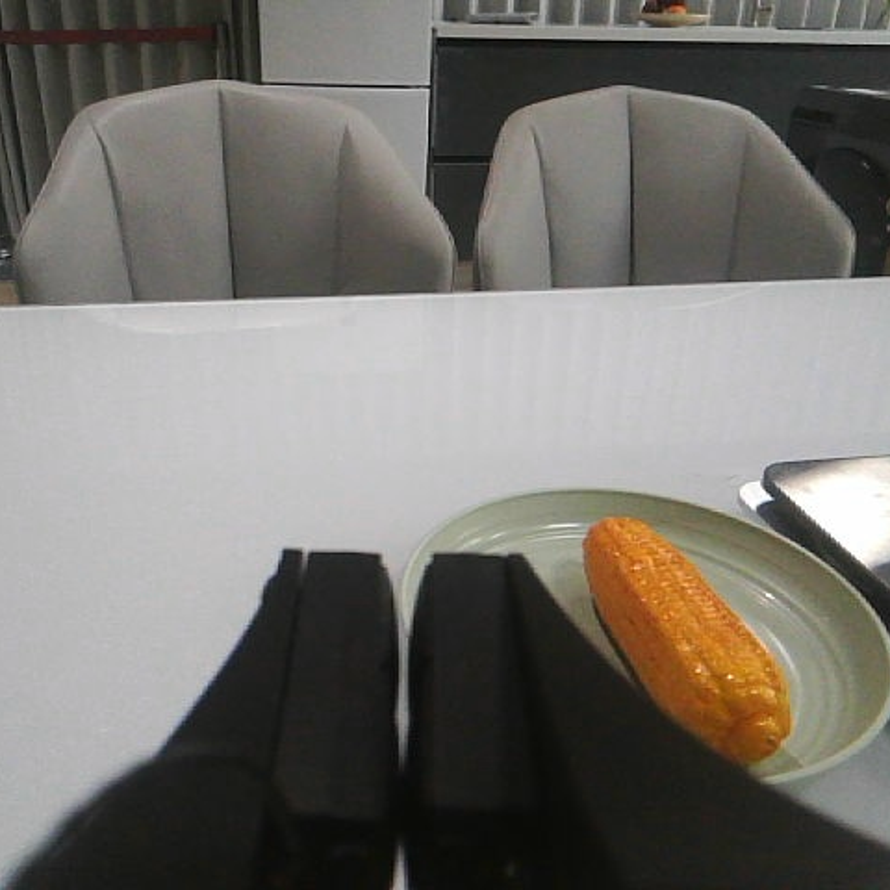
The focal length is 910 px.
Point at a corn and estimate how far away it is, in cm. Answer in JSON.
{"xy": [703, 666], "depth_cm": 32.6}
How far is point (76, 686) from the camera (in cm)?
37.3
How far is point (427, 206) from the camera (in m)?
1.084
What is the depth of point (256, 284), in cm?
113.7
